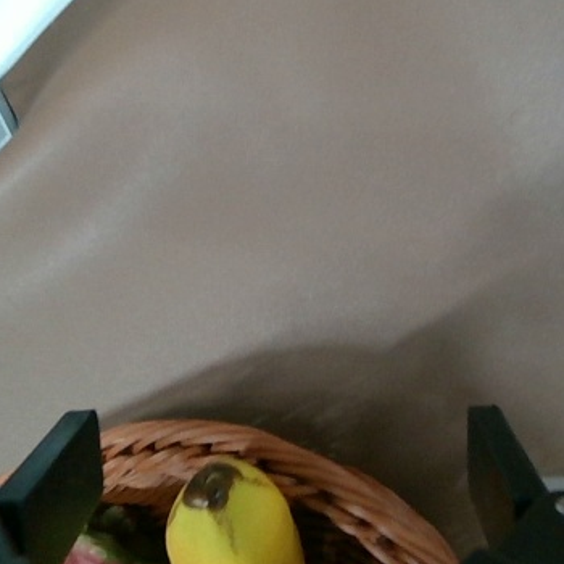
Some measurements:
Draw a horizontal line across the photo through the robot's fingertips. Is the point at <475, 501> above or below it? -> Below.
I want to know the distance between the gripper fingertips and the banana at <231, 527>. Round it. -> 4 centimetres.
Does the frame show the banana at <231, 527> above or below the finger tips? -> Below.
